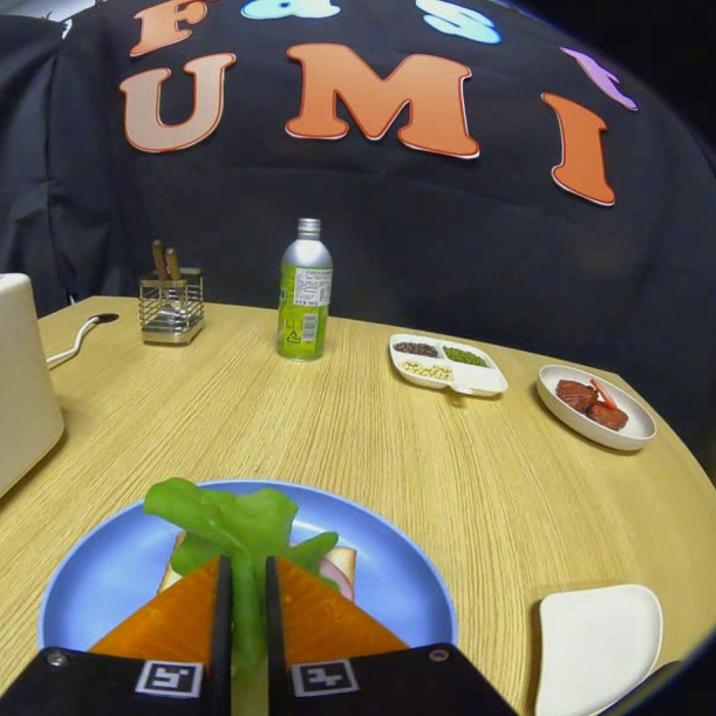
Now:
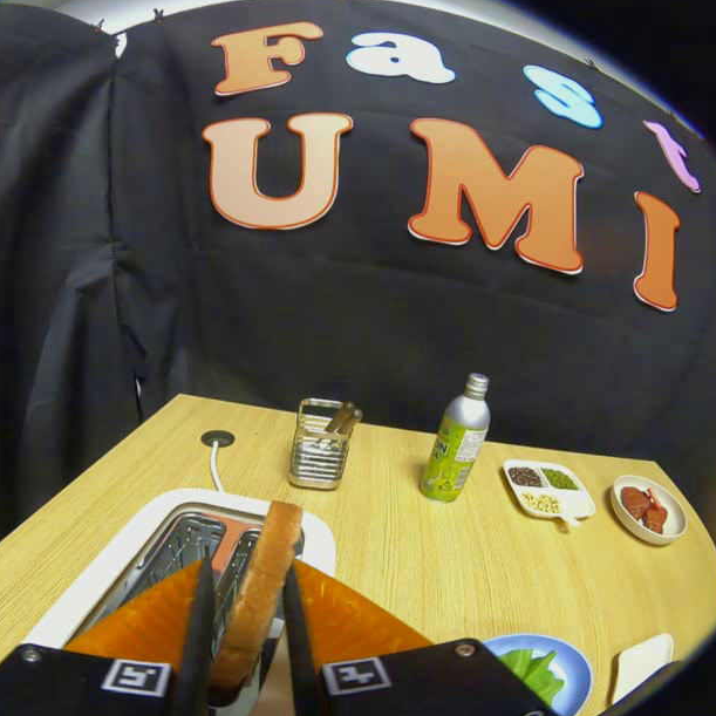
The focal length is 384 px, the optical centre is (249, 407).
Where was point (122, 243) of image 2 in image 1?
[55, 181]
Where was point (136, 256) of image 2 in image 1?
[68, 190]
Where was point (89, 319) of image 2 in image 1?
[26, 245]
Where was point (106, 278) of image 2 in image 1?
[41, 210]
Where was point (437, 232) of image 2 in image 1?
[314, 130]
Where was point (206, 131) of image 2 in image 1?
[122, 84]
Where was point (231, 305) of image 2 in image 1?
[145, 221]
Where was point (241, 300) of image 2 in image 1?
[153, 215]
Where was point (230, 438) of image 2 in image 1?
[113, 318]
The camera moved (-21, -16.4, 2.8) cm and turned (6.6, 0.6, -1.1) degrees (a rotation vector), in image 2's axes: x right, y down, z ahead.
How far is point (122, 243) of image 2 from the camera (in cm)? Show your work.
Match in image 1: (55, 181)
Lens distortion: too large to triangulate
Depth ≈ 77.9 cm
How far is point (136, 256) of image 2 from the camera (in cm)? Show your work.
Match in image 1: (68, 190)
Lens distortion: too large to triangulate
Depth ≈ 80.1 cm
